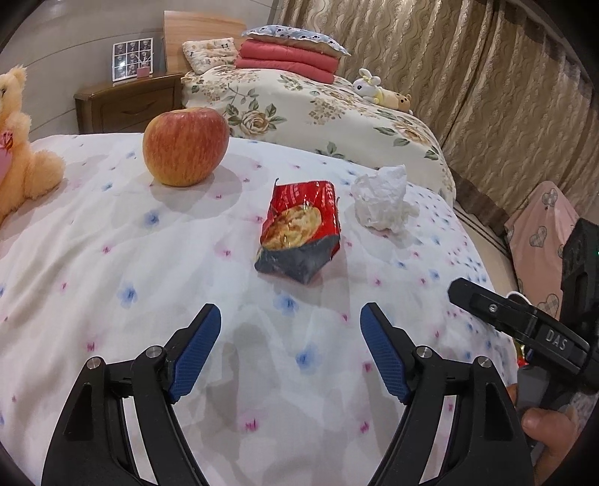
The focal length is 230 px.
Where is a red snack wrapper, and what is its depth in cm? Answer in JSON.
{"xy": [300, 237], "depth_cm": 14.9}
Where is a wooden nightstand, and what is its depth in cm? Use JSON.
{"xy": [123, 105], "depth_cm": 71.5}
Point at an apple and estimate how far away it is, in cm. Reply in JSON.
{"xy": [186, 144], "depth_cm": 17.4}
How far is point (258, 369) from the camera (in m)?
0.120
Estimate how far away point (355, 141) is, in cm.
79.5
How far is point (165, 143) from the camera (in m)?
0.169
